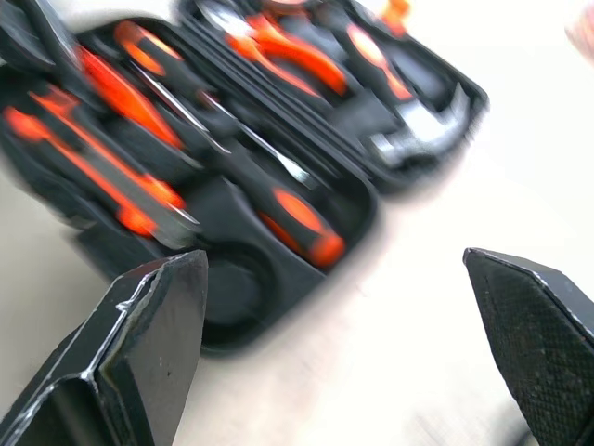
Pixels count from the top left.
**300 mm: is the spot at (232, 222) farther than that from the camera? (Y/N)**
N

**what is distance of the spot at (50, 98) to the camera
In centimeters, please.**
22 cm

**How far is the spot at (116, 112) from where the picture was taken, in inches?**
9 in

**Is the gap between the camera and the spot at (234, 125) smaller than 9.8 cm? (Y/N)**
N

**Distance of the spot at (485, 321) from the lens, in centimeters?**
9 cm

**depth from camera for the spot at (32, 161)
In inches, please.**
8 in

